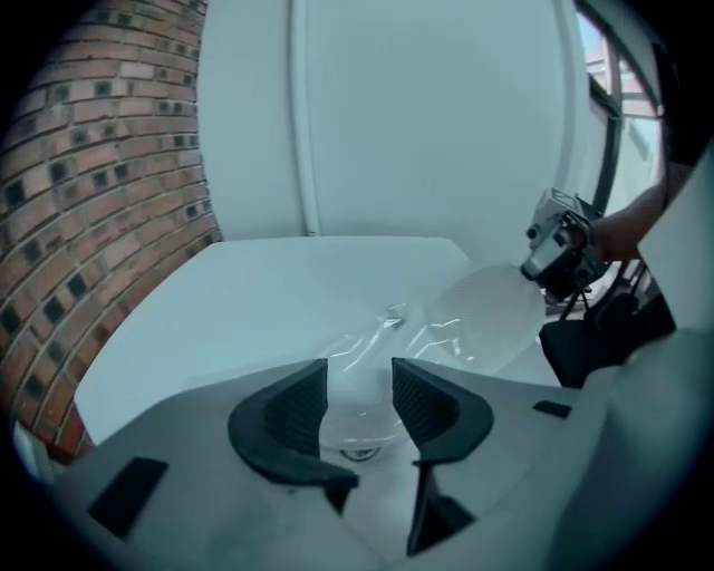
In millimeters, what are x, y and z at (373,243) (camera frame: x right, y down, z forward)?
(37, -97, 432)

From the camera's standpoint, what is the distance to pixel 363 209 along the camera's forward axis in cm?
50.2

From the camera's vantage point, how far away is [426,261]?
0.354 m

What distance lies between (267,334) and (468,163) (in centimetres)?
63.7

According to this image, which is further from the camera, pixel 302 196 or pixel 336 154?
pixel 302 196

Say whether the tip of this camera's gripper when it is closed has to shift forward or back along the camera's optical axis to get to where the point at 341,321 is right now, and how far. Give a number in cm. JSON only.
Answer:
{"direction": "forward", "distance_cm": 11.0}

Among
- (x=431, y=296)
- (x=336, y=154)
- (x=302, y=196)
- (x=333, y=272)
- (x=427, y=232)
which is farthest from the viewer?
(x=427, y=232)

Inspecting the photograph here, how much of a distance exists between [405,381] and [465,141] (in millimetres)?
598

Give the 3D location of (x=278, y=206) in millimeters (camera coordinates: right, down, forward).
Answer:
(-264, -243, 497)

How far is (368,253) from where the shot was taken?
385 mm

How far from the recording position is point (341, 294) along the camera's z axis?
10.49 inches

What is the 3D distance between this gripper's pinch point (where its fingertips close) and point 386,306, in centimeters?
13.9

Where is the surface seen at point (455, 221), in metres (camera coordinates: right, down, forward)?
(0.321, -0.198, 0.497)

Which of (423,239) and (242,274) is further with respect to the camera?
(423,239)

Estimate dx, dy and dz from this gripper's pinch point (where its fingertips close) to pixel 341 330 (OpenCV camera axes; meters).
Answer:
(-0.029, 0.010, 0.097)

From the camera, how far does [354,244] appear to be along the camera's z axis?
0.429 meters

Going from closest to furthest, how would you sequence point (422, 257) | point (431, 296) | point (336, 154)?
1. point (431, 296)
2. point (422, 257)
3. point (336, 154)

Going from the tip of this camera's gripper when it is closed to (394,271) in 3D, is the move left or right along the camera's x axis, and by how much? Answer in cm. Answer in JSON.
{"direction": "right", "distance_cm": 6.1}

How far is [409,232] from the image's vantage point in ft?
1.754

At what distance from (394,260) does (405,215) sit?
0.229 m

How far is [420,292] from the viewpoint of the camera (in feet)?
0.872

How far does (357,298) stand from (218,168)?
2.155ft

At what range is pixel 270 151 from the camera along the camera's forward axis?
0.396 m

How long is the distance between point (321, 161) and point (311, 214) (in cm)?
16.4

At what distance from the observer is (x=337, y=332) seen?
0.205m

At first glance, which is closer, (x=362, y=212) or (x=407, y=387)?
(x=407, y=387)

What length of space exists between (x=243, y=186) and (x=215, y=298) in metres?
0.419
